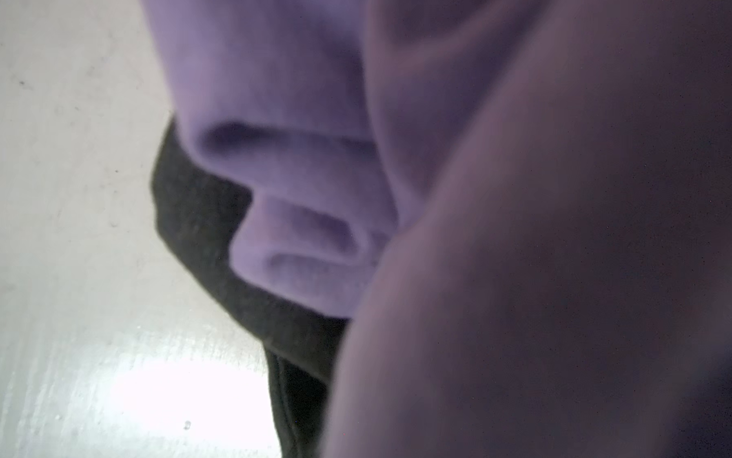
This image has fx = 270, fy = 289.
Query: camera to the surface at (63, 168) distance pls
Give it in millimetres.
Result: About 112 millimeters
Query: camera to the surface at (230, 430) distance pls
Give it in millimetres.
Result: About 121 millimeters
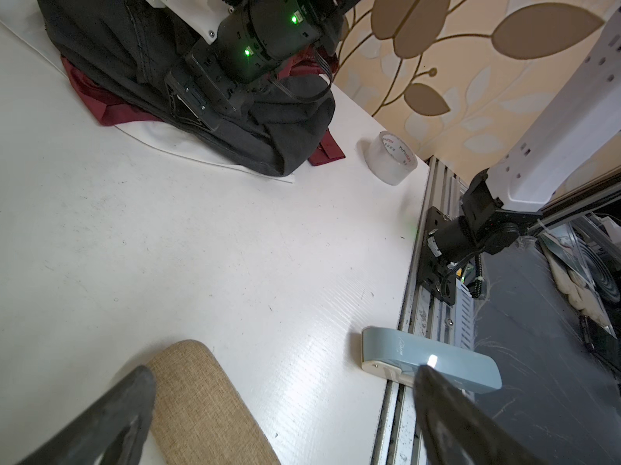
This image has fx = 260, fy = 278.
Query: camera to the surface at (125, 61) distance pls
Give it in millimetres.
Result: About 284 millimeters
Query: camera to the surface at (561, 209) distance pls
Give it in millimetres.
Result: About 685 millimeters
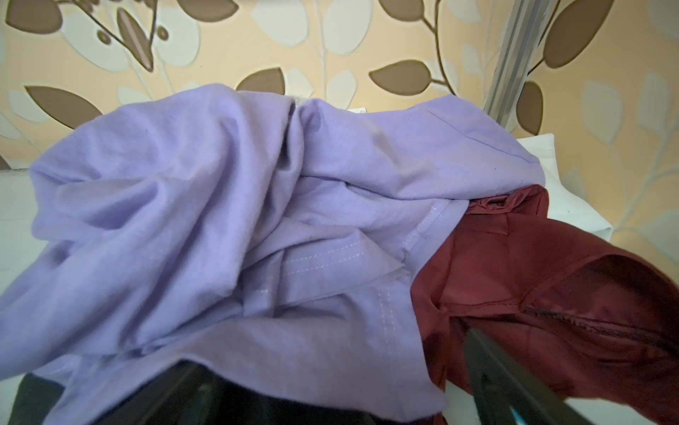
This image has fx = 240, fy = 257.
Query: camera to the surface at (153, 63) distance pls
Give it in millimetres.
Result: About 385 millimeters
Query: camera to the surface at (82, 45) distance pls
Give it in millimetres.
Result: About 368 millimeters
